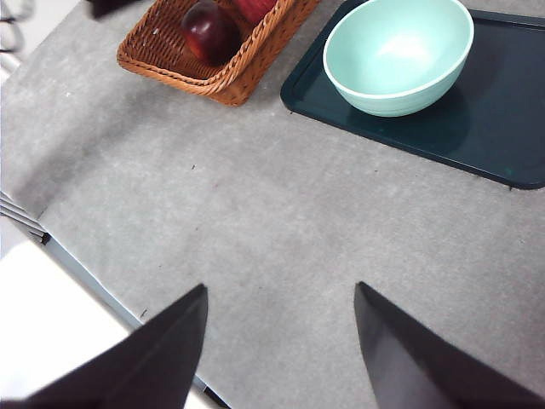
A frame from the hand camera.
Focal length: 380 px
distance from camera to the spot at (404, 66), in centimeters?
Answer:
36.9
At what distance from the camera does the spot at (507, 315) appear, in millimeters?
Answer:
257
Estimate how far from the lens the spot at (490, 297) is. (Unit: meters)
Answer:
0.266
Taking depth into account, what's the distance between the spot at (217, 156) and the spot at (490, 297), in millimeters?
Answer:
285
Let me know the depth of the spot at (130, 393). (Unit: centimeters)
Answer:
7.4
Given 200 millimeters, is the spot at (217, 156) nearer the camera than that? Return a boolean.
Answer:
False
